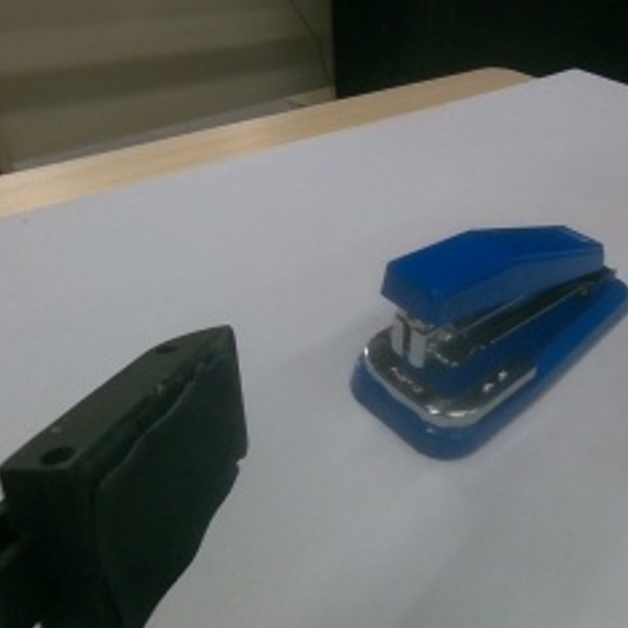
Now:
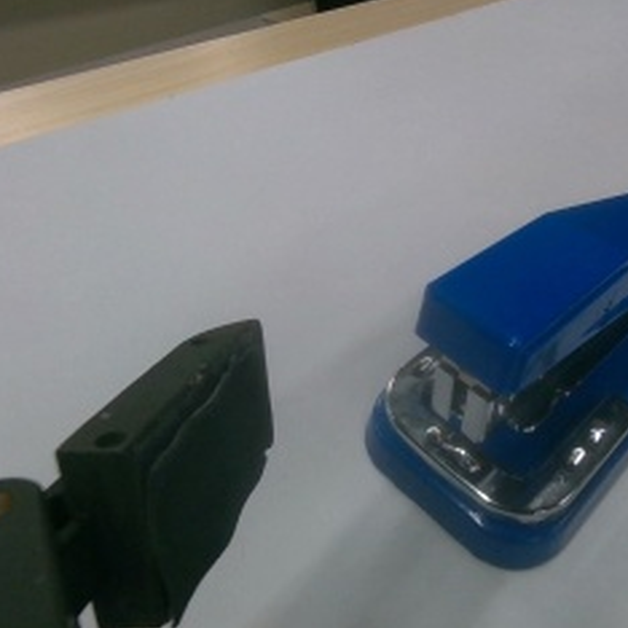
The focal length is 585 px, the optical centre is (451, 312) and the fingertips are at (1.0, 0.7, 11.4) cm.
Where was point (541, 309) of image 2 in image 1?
[455, 278]
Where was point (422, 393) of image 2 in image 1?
[387, 345]
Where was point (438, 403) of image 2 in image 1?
[395, 346]
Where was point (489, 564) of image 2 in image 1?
[424, 455]
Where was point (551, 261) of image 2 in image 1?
[466, 254]
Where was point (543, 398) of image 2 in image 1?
[465, 347]
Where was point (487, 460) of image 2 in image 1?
[425, 383]
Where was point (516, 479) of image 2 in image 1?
[444, 397]
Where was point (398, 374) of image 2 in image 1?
[371, 341]
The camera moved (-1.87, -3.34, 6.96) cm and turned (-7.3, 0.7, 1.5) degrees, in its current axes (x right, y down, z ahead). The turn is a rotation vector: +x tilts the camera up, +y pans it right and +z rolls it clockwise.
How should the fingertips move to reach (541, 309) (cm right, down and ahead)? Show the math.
In image 1: (455, 278)
Lens distortion: small
Corrected for the turn = (455, 278) rotated by (7.3, -0.7, -1.5) degrees = (446, 202)
Shift in y = 202 - 309 = -107 px
Pixels from centre = 202 - 312 = -110 px
Depth = (focal length × move down - pixels from centre × move ahead) / shift = (585 × (-3.34) - (-110) × 6.96) / (-107) = (-1953.9 - (-765.6)) / (-107) = -1188.3 / (-107) = 11.1 cm
Right of the camera = (x - centre x) × depth / focal length = (541 - 451) × 11.1 / 585 = 1.7 cm
Down from the camera = (y - centre y) × depth / focal length = (309 - 312) × 11.1 / 585 = -0.1 cm
Offset = (right, down, depth) - fingertips = (1.7, -0.1, 11.1) - (1.0, 0.7, 11.4) = (0.7, -0.8, -0.3) cm
Between the fingers? yes
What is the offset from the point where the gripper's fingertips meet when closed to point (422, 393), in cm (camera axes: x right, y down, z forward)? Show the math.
In image 1: (387, 345)
Lens distortion: small
Corrected for the turn = (387, 345) rotated by (7.3, -0.7, -1.5) degrees = (380, 272)
Shift in y = 272 - 393 = -121 px
Pixels from centre = 272 - 312 = -40 px
Depth = (focal length × move down - pixels from centre × move ahead) / shift = (585 × (-3.34) - (-40) × 6.96) / (-121) = (-1953.9 - (-278.4)) / (-121) = -1675.5 / (-121) = 13.8 cm
Right of the camera = (x - centre x) × depth / focal length = (422 - 451) × 13.8 / 585 = -0.7 cm
Down from the camera = (y - centre y) × depth / focal length = (393 - 312) × 13.8 / 585 = 1.9 cm
Offset = (right, down, depth) - fingertips = (-0.7, 1.9, 13.8) - (1.0, 0.7, 11.4) = (-1.7, 1.2, 2.4) cm
Between the fingers? no
